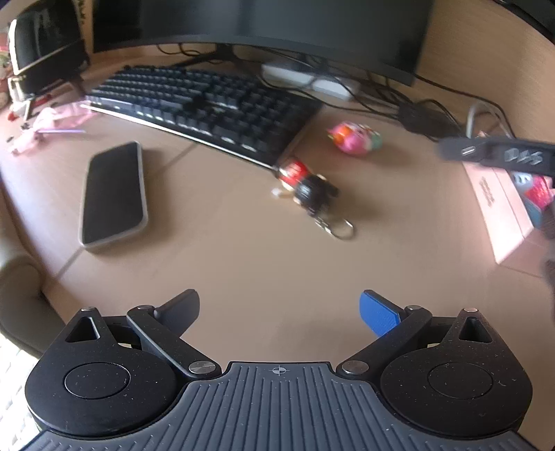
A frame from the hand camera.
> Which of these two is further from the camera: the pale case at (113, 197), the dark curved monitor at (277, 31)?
dark curved monitor
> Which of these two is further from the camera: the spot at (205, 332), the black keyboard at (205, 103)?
black keyboard at (205, 103)
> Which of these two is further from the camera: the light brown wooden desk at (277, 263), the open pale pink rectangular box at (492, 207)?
open pale pink rectangular box
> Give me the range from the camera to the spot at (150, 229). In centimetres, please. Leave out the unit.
21.5
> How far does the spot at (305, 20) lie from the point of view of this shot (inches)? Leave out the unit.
11.1
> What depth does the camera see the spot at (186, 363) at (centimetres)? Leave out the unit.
6.2
